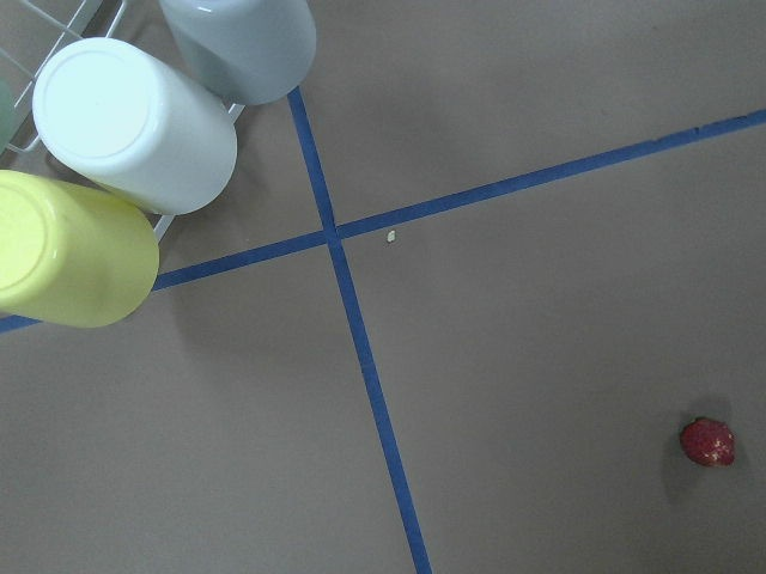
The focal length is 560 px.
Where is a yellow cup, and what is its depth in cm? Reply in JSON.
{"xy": [78, 248], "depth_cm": 24.1}
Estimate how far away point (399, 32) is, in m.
0.393
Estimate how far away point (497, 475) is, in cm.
38.0
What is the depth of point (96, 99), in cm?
23.3
